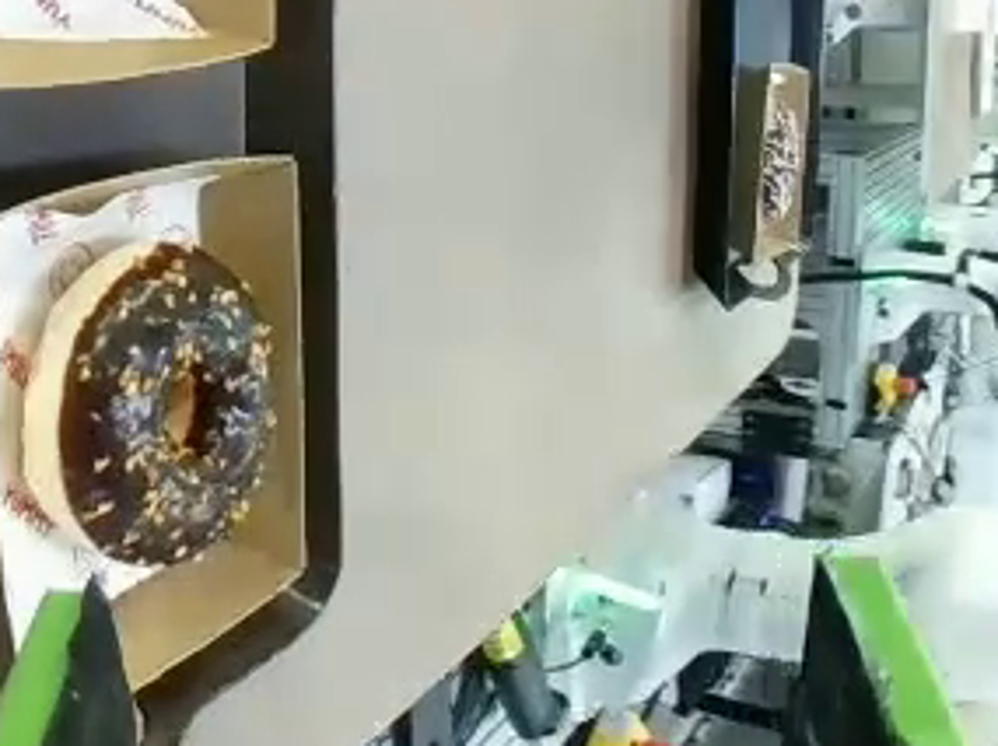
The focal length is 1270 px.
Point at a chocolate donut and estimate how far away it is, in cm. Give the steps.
Location: (155, 358)
Endpoints: (150, 246), (150, 562)
Apparent span = 562 - 246 = 316 px
Physical span ≈ 8.9 cm
Distance from the camera = focal length * physical span / apparent span = 1270 * 8.9 / 316 = 35.8 cm
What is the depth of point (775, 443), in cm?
256.8
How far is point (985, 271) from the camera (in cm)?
266.3
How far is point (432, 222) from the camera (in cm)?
54.8
